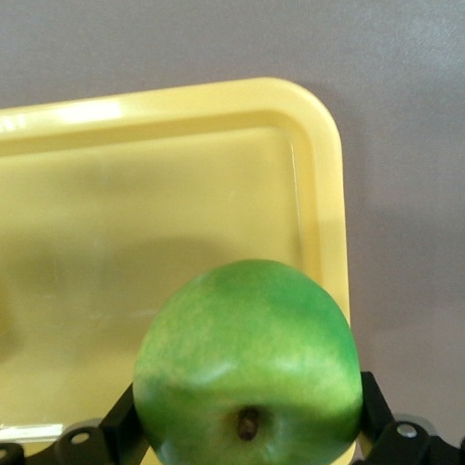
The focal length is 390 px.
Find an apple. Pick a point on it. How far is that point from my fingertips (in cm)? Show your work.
Where the fingertips would meet: pixel (255, 384), depth ≈ 16.4 cm
Apple: pixel (248, 373), depth ≈ 10.9 cm
Forward = object depth − fingertip depth = 10.9 − 16.4 = -5.5 cm
Right of the fingertips ≈ 0.2 cm
Down from the fingertips ≈ -2.3 cm
Straight-line distance = √(forward² + right² + down²) = √((-5.5)² + 0.2² + (-2.3)²) = 6.0 cm
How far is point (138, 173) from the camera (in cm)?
22.3
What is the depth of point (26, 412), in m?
0.292
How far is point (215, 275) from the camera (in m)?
0.132
